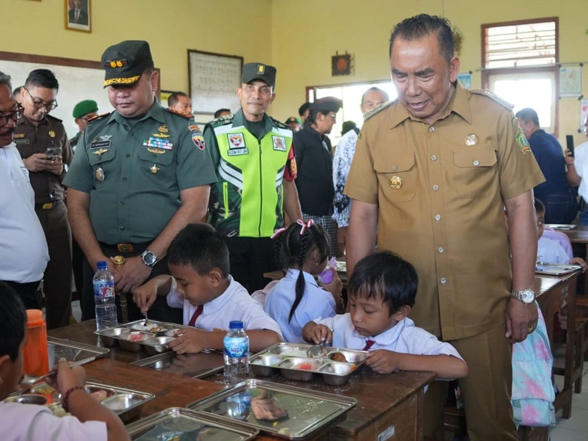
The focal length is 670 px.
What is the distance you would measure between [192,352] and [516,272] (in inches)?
39.9

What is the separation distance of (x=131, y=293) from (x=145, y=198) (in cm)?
37

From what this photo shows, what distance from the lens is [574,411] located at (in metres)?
3.54

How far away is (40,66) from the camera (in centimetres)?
609

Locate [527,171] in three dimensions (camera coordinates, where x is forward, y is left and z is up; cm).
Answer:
(201, -70, 15)

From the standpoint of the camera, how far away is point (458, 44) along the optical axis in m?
7.82

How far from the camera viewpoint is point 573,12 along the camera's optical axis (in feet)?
23.7

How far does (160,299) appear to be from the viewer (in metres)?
2.50

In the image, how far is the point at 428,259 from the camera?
207cm

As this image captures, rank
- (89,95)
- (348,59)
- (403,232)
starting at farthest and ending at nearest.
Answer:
(348,59) → (89,95) → (403,232)

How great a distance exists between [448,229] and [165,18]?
6.23m

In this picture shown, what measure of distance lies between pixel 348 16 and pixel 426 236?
7.01 meters

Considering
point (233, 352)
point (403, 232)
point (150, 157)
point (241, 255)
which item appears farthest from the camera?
point (241, 255)

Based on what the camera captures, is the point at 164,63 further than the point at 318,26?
No

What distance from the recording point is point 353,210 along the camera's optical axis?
2224 mm

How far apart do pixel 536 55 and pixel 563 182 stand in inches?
75.5

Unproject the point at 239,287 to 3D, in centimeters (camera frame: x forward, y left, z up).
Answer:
(230, 19, -23)

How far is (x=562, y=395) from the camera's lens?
132 inches

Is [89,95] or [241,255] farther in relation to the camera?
[89,95]

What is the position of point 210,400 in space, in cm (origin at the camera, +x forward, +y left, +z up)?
(147, 18, -40)

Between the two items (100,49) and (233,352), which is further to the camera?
(100,49)

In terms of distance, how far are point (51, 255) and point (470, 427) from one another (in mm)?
3002

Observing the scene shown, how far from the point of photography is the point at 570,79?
7303 mm
